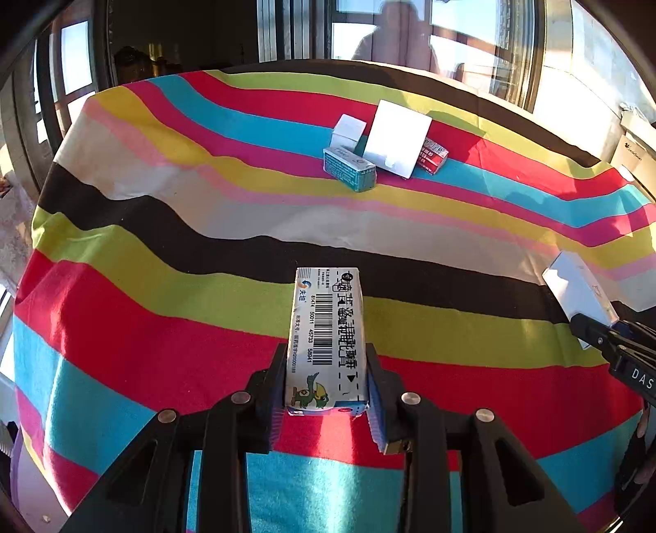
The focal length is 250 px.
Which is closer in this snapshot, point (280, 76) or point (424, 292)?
point (424, 292)

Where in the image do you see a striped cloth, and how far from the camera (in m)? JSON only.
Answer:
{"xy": [164, 349], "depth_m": 0.137}

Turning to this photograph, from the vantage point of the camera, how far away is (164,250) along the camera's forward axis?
175 millimetres

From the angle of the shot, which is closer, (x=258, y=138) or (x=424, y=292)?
(x=424, y=292)

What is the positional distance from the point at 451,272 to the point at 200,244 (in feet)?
0.692

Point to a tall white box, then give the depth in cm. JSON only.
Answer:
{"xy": [397, 139], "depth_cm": 27.0}

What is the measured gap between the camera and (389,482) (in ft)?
0.291

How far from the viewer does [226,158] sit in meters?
0.267

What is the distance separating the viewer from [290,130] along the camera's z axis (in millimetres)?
308

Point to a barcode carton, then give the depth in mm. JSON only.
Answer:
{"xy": [326, 340], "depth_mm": 106}

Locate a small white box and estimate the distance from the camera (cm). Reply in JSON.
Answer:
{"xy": [347, 130], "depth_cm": 27.1}

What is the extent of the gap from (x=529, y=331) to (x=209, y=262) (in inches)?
10.16

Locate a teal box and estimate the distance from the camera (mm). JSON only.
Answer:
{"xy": [349, 169], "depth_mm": 247}

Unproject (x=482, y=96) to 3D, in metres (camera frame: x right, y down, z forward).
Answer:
(0.276, -0.326, 0.283)

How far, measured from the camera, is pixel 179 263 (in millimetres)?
182

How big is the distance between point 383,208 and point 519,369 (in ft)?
0.619

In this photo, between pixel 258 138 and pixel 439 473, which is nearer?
pixel 439 473

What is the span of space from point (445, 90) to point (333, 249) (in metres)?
0.364

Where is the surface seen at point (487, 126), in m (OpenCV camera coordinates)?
(0.277, -0.266, 0.301)

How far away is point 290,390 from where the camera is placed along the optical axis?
0.093 meters

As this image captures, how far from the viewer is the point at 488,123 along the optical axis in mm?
298

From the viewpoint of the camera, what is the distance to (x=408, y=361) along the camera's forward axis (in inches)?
5.38

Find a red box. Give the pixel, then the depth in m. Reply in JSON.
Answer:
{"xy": [432, 155], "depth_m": 0.281}
